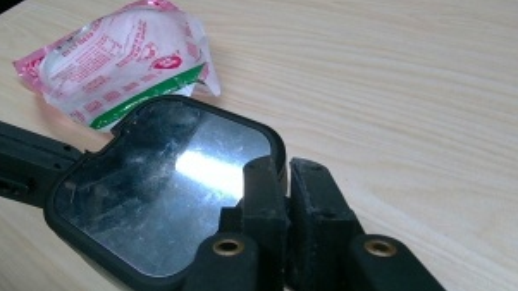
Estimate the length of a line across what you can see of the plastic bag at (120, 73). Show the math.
Actual size ≈ 12.2 cm
Opposite edges: (54, 104), (204, 35)
Size in the image = sqrt((204 - 54)^2 + (104 - 35)^2) = 165 px
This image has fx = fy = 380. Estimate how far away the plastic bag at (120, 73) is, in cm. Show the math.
Depth = focal length * actual size / size in the image = 380 * 12.2 / 165 = 28.1 cm
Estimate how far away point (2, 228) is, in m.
0.245
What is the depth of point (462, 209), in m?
0.203
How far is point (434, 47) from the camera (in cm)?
29.4
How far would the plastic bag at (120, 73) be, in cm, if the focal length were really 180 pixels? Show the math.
Depth = focal length * actual size / size in the image = 180 * 12.2 / 165 = 13.3 cm
